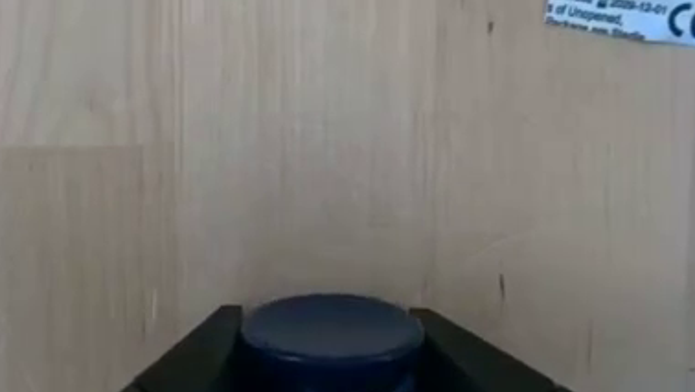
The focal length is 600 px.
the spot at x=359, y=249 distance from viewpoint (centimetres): 11
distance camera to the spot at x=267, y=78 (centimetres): 11
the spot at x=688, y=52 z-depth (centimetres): 11
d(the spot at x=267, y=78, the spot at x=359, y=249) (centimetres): 3
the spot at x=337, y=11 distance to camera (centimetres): 11
